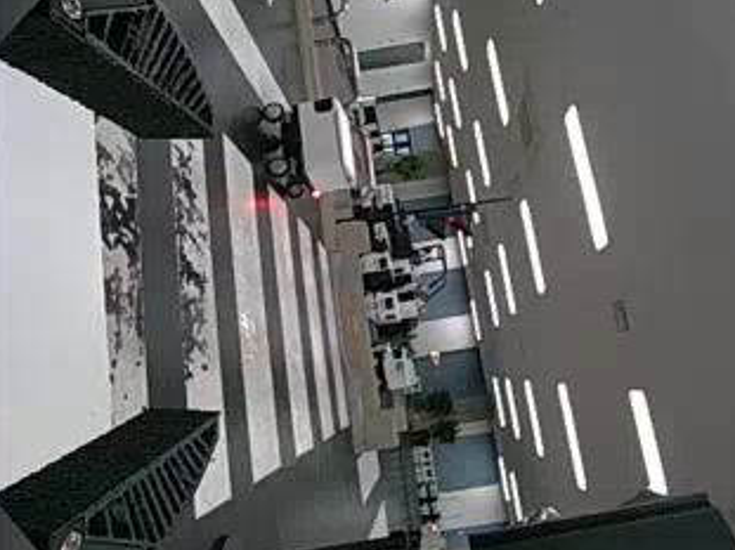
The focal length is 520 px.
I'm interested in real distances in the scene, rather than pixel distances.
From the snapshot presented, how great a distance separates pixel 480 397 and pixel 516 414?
14.625ft

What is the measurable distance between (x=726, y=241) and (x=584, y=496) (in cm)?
444.2

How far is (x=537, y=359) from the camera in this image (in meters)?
7.31

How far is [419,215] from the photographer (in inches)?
267.70

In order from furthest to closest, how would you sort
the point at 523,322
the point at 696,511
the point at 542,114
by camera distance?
the point at 523,322, the point at 542,114, the point at 696,511

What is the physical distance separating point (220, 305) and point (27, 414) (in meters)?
2.54

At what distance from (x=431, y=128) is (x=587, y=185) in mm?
10954

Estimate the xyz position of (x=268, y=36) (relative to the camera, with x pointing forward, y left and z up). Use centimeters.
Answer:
(532.9, 101.1, 245.6)

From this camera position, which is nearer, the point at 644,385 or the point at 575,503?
the point at 644,385

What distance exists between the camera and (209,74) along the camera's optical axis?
3.42m

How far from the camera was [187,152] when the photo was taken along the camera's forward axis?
2.91 m

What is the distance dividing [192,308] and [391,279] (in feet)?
23.00

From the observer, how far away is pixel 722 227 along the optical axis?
2.46 m

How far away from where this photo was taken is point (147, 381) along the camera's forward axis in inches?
84.30

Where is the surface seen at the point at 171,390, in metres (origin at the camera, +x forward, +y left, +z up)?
(2.326, 0.857, -0.509)

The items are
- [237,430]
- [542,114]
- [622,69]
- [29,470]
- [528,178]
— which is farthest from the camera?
[528,178]

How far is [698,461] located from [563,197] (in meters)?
2.76

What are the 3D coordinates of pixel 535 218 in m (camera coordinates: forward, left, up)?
(6.263, -2.097, 0.710)

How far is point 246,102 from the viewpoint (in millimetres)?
4183

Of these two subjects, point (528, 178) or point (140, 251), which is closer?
point (140, 251)

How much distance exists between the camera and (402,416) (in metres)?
8.40

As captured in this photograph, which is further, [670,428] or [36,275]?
[670,428]

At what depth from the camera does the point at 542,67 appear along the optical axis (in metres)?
5.03
